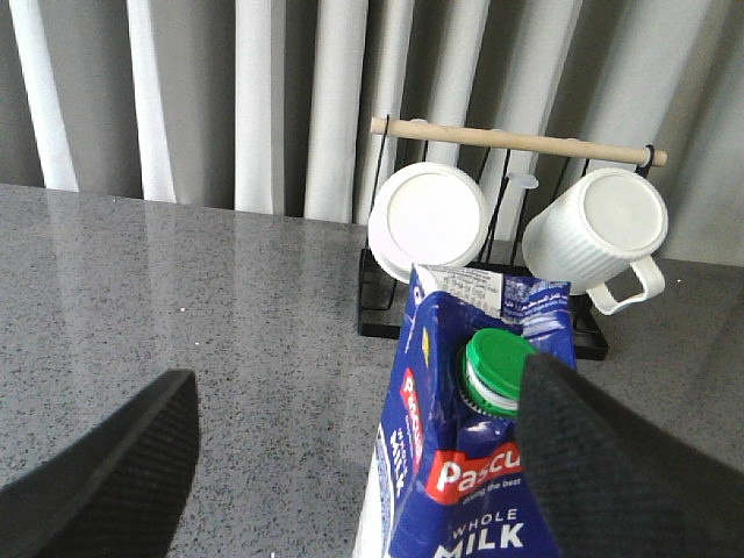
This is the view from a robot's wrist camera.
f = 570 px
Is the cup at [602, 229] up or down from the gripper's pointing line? down
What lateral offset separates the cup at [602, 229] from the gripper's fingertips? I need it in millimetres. right: 173 mm
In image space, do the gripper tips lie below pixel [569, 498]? no
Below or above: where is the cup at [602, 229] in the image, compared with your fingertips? above
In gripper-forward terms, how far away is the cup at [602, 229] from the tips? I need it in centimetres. roughly 30.3 cm
